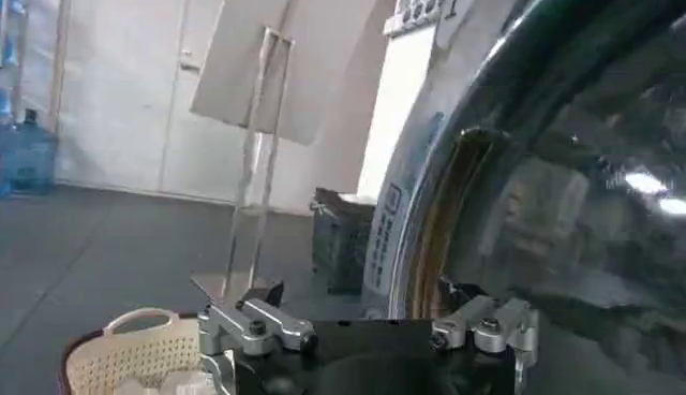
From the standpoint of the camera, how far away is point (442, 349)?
0.134m

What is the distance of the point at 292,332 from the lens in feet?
0.438

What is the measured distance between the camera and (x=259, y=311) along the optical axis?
15.0 centimetres

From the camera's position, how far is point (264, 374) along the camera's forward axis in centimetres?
12.0

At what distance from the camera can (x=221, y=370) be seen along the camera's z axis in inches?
5.73
